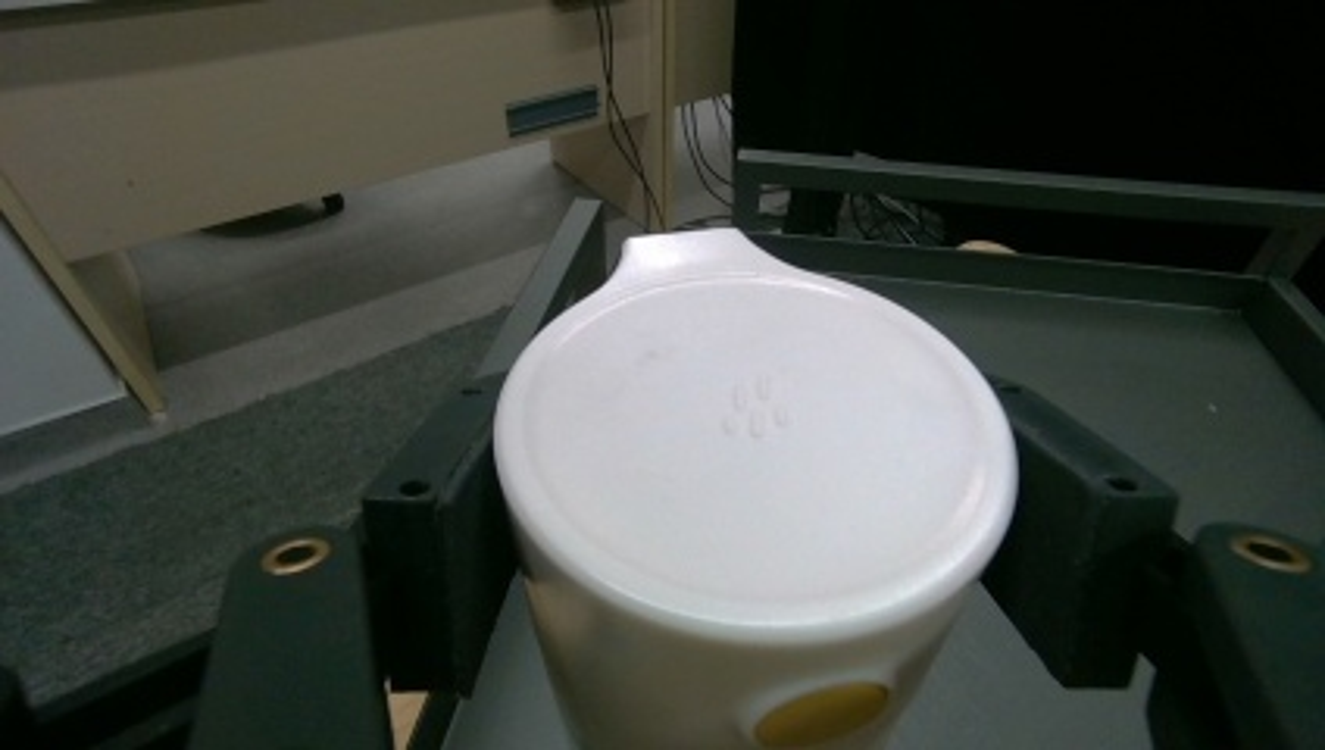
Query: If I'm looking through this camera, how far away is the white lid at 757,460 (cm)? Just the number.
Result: 7.5
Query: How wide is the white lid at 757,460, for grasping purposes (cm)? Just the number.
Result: 5.8
